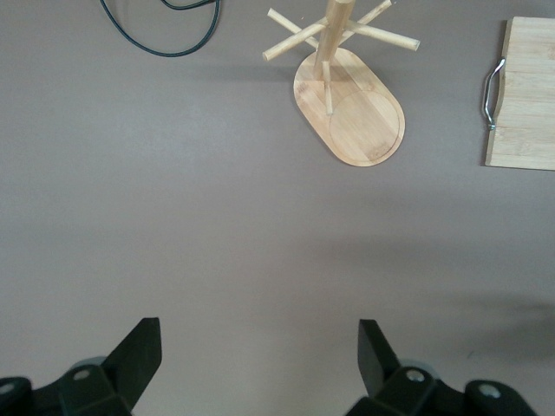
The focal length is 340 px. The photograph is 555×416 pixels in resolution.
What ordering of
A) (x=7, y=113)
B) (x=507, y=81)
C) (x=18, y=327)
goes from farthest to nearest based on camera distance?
(x=18, y=327) → (x=7, y=113) → (x=507, y=81)

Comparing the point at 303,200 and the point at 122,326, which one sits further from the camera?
the point at 122,326

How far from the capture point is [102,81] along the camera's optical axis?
0.590m

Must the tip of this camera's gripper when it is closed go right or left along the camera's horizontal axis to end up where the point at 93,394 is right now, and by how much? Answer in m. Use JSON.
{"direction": "left", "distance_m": 0.042}

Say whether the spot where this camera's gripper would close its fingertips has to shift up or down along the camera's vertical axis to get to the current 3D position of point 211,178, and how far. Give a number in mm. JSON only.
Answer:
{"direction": "up", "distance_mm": 121}

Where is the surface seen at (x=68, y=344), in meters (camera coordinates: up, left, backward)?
(-0.265, 0.423, -0.664)

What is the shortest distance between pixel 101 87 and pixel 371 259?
577 millimetres

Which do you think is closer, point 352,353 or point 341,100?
point 341,100

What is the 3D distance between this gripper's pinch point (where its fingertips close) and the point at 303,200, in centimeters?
45.5

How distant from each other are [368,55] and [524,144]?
30.4 centimetres

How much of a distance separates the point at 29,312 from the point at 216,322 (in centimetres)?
37.2

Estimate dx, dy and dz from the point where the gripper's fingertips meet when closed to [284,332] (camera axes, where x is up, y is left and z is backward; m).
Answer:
(-0.170, -0.017, -0.481)

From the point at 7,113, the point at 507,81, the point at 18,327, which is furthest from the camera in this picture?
the point at 18,327

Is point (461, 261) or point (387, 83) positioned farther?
point (461, 261)

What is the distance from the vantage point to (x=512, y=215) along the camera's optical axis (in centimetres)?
59.9

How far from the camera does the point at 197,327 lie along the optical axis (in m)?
0.650

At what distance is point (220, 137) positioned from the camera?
59.8 cm

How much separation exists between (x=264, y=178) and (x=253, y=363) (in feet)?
1.186

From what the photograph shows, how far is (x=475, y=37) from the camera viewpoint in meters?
0.560

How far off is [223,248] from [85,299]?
0.961 feet

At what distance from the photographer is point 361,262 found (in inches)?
24.45

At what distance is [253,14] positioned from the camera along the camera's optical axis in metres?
0.567

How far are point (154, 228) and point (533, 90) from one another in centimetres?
69.8

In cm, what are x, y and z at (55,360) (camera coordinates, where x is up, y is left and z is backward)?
(-30.0, 45.1, -67.0)

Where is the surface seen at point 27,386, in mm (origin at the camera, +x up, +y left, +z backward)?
(-52, 75, -99)

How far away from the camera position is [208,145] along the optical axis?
0.600 m

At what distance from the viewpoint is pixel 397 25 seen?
562 mm
